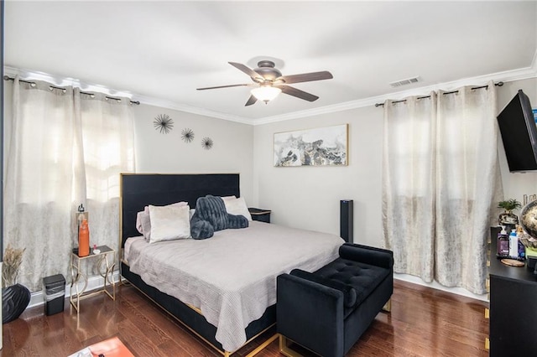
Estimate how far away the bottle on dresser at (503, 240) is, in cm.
196.5
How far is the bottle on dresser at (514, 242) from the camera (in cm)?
190.1
